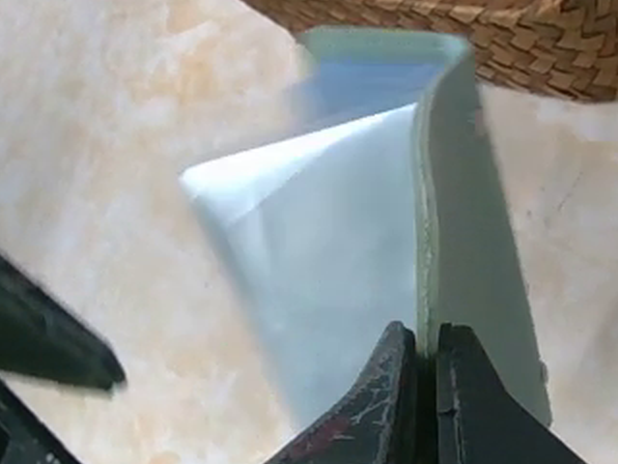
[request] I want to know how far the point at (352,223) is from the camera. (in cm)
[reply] That's 15.9 cm.
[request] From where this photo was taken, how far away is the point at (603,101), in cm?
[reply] I'd say 32.4 cm.
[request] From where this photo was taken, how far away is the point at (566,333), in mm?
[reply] About 316 mm.
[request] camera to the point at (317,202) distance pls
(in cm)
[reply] Depth: 16.3 cm.
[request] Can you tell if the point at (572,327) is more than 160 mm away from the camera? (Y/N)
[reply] Y
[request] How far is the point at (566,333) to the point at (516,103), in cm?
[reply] 10.3 cm or so.
